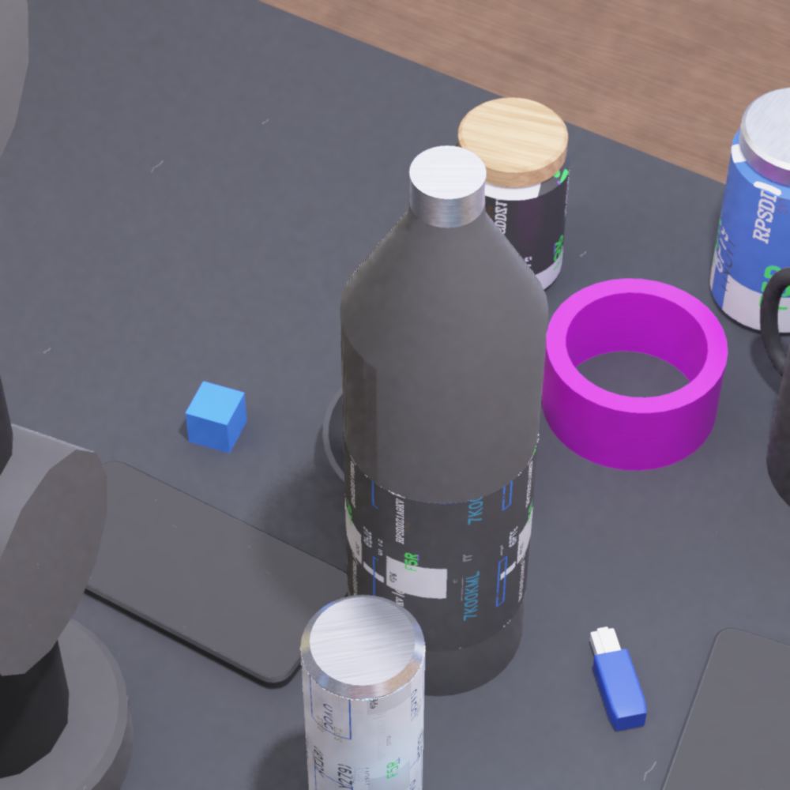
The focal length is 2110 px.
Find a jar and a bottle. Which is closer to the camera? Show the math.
Jar: at (523, 176), depth ≈ 113.5 cm
Bottle: at (444, 422), depth ≈ 87.7 cm
Comparison: 87.7 < 113.5
Answer: bottle
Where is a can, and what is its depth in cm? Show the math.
Position in the image: (363, 696)
Opposite edges: (303, 692), (423, 692)
Apparent span = 423 − 303 = 120 px
Real span ≈ 5.2 cm
Depth = focal length × real span / apparent span = 2110 × 5.2 / 120 = 91.4 cm
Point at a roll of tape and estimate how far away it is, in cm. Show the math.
Position in the image: (641, 330)
Opposite edges: (617, 469), (646, 280)
Apparent span = √((646 − 617)² + (469 − 280)²) = 191 px
Real span ≈ 10.7 cm
Depth = focal length × real span / apparent span = 2110 × 10.7 / 191 = 118.2 cm
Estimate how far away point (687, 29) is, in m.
2.491
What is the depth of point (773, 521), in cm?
110.7
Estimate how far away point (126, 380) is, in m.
1.171
